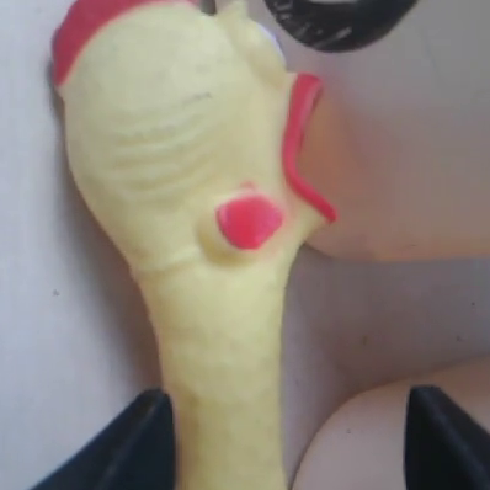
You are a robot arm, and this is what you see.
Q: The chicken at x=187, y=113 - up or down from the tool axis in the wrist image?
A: Up
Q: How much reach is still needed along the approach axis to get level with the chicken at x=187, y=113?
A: Approx. 2.3 cm
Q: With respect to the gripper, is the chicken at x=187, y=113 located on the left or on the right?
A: Left
